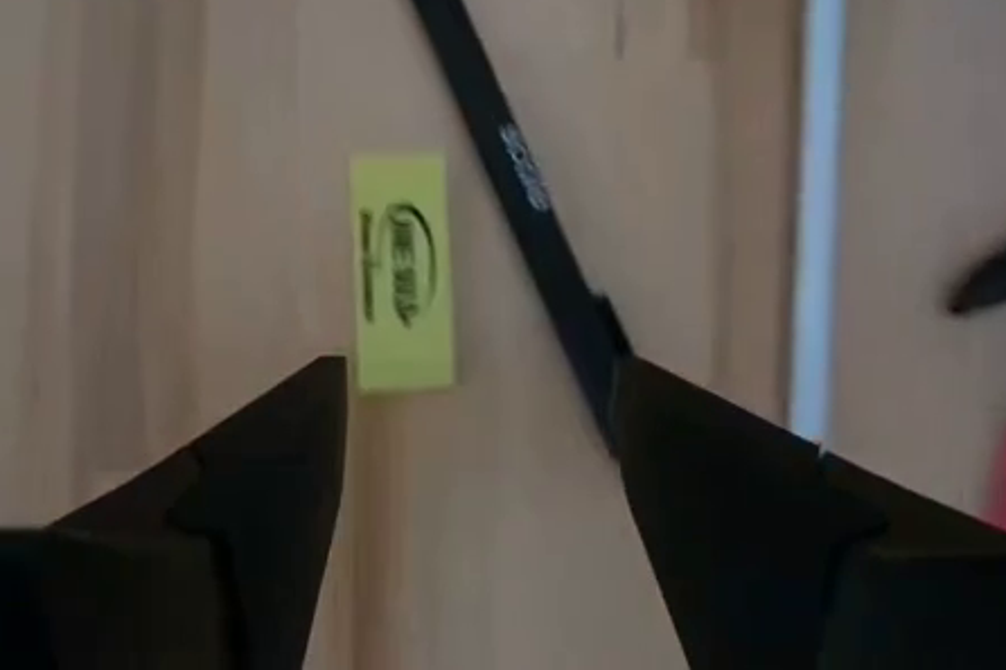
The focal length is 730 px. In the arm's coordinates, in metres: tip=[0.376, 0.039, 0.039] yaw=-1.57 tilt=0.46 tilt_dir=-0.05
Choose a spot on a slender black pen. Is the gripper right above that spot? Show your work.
Slender black pen: at (504, 156)
Where the gripper would land: (470, 385)
Error right in the image ≈ 0.007 m
Error up in the image ≈ 0.047 m
Image right, in the arm's axes = (cos(yaw), sin(yaw)) = (cos(-1.57), sin(-1.57)) = (0.001, -1.000)
Image up, in the arm's axes = (-sin(yaw), cos(yaw)) = (1.000, 0.001)
Move = error right · image right + error up · image up = 0.007 · (0.001, -1.000) + 0.047 · (1.000, 0.001) = (0.047, -0.007) m
New position = tip + move = (0.376, 0.039) + (0.047, -0.007) = (0.423, 0.032) m
Distance to move = √(0.047² + (-0.007)²) = 0.048 m
Lined up (within 0.02 m)? 0.048 ≥ 0.02, so no
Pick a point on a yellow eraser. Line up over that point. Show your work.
Yellow eraser: at (402, 274)
Where the gripper would land: (470, 385)
Error right in the image ≈ -0.014 m
Error up in the image ≈ 0.023 m
Image right, in the arm's axes = (cos(yaw), sin(yaw)) = (cos(-1.57), sin(-1.57)) = (0.001, -1.000)
Image up, in the arm's axes = (-sin(yaw), cos(yaw)) = (1.000, 0.001)
Move = error right · image right + error up · image up = -0.014 · (0.001, -1.000) + 0.023 · (1.000, 0.001) = (0.023, 0.014) m
New position = tip + move = (0.376, 0.039) + (0.023, 0.014) = (0.399, 0.053) m
Distance to move = √(0.023² + 0.014²) = 0.027 m
Lined up to begin with (within 0.02 m)? 0.027 ≥ 0.02, so no
